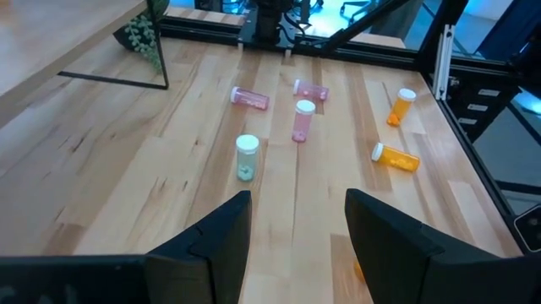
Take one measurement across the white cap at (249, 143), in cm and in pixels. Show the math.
True size ≈ 2.6 cm
Edge pixels: (236, 143), (259, 143)
Apparent size = 259 − 236 = 23 px
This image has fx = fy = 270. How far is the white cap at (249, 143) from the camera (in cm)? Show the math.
Depth = focal length × true size ÷ apparent size = 270 × 2.6 ÷ 23 = 30.5 cm
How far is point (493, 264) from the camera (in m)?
0.043
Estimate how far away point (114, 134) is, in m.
0.392
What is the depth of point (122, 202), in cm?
31.8
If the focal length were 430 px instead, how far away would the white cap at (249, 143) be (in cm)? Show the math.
Depth = focal length × true size ÷ apparent size = 430 × 2.6 ÷ 23 = 48.6 cm
